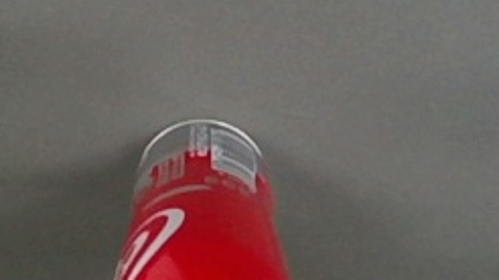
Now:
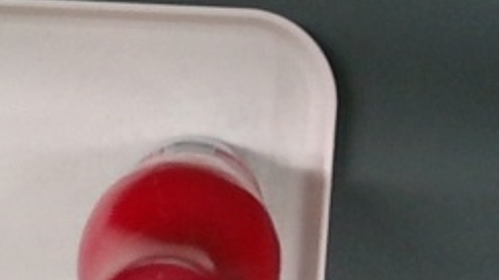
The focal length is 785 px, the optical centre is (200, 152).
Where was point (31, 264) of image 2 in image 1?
out of view
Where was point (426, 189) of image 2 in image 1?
out of view
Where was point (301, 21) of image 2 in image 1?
out of view
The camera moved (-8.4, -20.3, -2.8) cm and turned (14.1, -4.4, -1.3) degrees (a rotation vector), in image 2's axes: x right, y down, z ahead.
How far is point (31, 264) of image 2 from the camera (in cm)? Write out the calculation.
In image 1: out of view, so can't triangulate
Depth by eye: about 31.4 cm
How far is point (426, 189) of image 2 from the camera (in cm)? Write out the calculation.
In image 1: out of view, so can't triangulate
Depth by eye: about 30.3 cm
